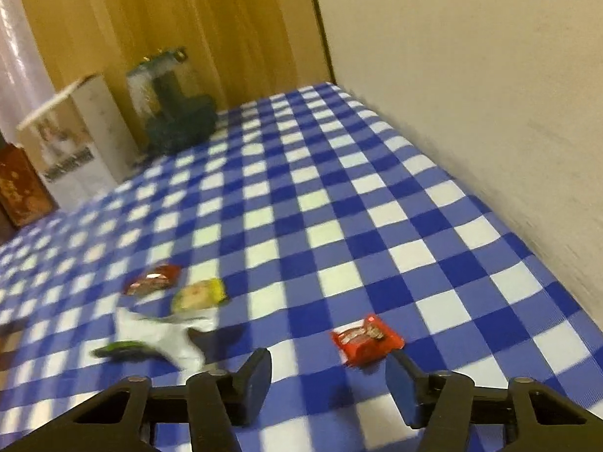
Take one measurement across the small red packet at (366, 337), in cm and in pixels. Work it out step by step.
True size ≈ 2.5 cm
Edges: (359, 324), (379, 361)
Size in the image = √((379 − 359)² + (361 − 324)²) = 42 px
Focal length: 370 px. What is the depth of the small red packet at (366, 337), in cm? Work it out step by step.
Distance from the camera = focal length × true size ÷ size in the image = 370 × 2.5 ÷ 42 = 22.0 cm
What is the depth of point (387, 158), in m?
0.37
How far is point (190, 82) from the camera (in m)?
0.49
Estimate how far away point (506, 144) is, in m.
0.23
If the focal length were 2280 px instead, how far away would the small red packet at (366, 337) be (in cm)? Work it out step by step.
Distance from the camera = focal length × true size ÷ size in the image = 2280 × 2.5 ÷ 42 = 135.7 cm
